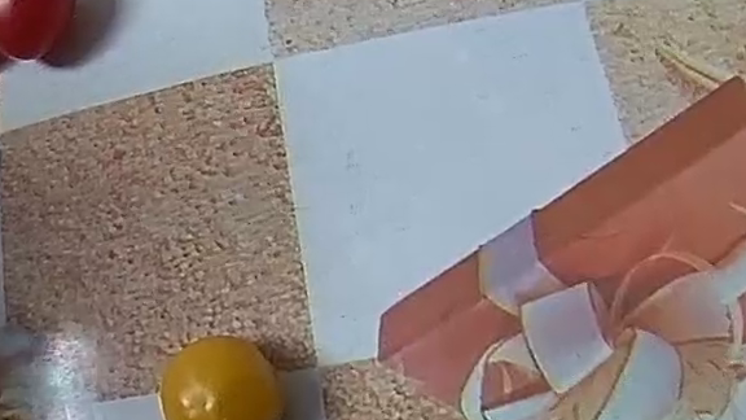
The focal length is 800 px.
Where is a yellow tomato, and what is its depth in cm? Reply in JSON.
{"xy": [223, 401], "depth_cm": 13.2}
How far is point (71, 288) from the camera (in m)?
0.159
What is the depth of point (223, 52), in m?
0.165
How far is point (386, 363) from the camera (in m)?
0.145
